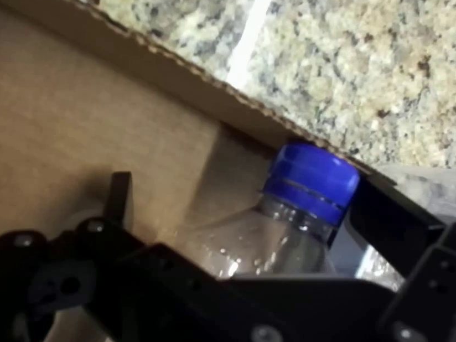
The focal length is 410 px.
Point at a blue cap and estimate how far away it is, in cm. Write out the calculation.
Location: (312, 179)
Opposite edges: (273, 162), (351, 197)
Size in pixels = √((351 - 273)² + (197 - 162)²) = 85 px
Physical size ≈ 2.9 cm
Depth = focal length · physical size / size in pixels = 410 · 2.9 / 85 = 14.0 cm
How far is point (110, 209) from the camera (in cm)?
12.8
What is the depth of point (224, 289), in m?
0.084
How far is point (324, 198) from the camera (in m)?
0.141
